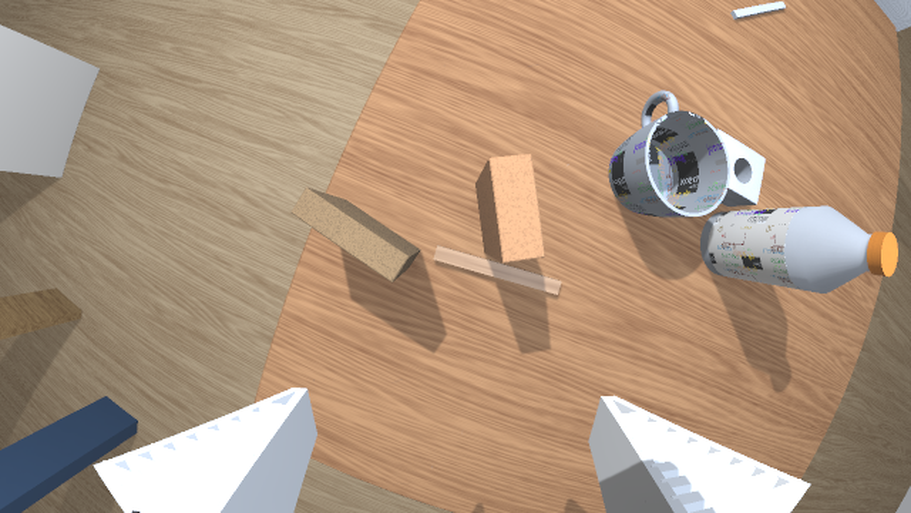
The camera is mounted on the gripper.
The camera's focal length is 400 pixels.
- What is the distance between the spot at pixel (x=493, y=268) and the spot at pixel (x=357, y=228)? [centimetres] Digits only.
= 14.2
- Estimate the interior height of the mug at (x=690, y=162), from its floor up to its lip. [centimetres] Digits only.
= 8.5
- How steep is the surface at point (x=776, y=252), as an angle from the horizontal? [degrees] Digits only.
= 90
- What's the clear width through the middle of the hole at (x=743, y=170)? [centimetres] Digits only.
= 2.5
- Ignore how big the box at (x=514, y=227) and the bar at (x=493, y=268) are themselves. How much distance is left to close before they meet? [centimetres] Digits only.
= 0.5
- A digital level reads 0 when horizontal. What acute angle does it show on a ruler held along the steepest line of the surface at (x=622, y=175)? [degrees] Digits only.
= 86
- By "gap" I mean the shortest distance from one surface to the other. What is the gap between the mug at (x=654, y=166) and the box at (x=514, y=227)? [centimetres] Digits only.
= 9.7
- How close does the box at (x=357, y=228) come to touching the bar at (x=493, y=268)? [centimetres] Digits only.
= 1.3
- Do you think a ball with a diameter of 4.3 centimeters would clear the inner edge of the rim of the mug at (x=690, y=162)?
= yes
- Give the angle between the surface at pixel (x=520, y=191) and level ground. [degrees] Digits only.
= 0
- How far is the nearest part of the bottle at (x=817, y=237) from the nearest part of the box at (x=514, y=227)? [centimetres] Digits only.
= 20.2
